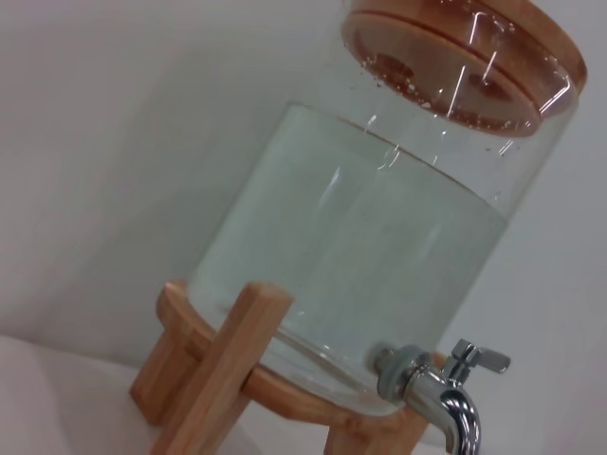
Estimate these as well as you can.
The camera is separated from the faucet seen at <443, 399> by 0.276 m.
The depth of pixel <479, 306> exceeds that of pixel <252, 238> by 0.295 m.
Measured point to point, pixel <577, 340> and pixel <252, 238> are 0.542 m apart.
Pixel <230, 198> lies at roughly 0.457 m from the camera.
Relative to the camera, pixel <348, 35> sits at a depth of 0.323 m.
The faucet seen at <443, 399> and pixel <230, 198> are 0.242 m apart.
Relative to the camera, pixel <50, 20> sits at a depth of 0.362 m.
